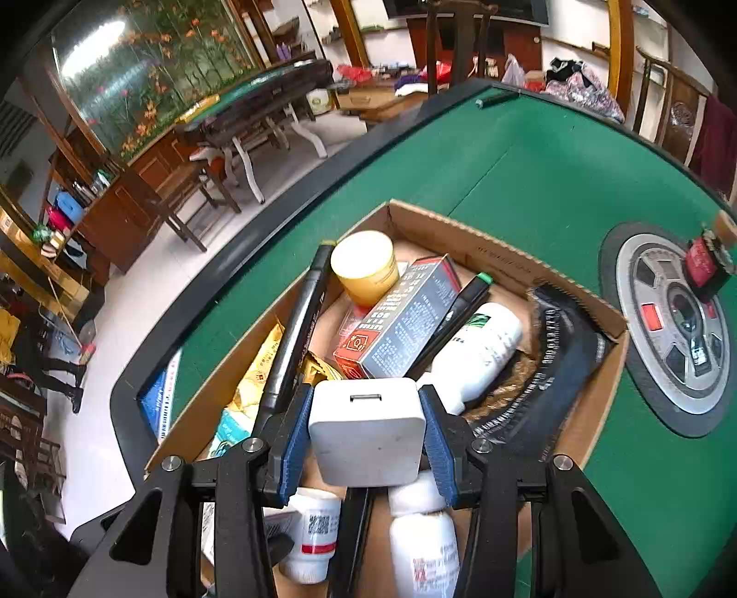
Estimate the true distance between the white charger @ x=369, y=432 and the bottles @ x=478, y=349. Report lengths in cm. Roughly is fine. 8
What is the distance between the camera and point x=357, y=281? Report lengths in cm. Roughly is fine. 17
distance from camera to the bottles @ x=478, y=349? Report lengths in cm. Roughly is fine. 14
